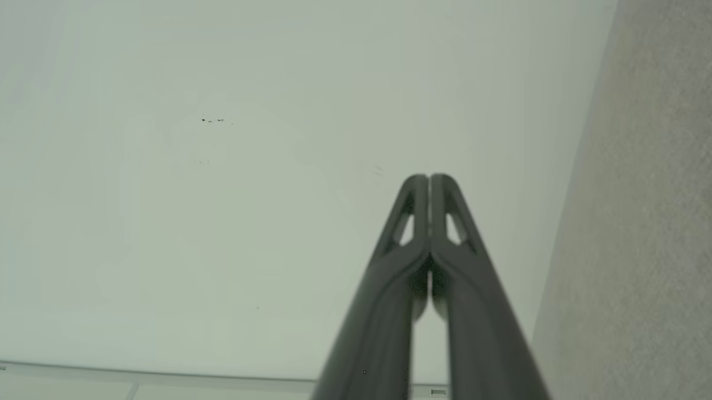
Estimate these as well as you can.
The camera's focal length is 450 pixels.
For the surface at [426, 116] and the surface at [201, 212], which is farther from the camera?

The surface at [201, 212].

For the surface at [538, 26] and the surface at [645, 119], which is farther from the camera?

The surface at [538, 26].

For the surface at [274, 277] and the surface at [470, 183], which is farther from the camera?

The surface at [274, 277].

how far away is the surface at [403, 4] from the camera in this shot
Round it. Say it as you would aloud.

Fifty-four centimetres.

Between the surface at [274, 277] and the surface at [470, 183], what's the distance? Round it. Say it as you would aloud.

Forty-six centimetres.

Can you measure the surface at [403, 4] to the surface at [426, 116]? Round it. Say it as you would aloud.

Seventeen centimetres.

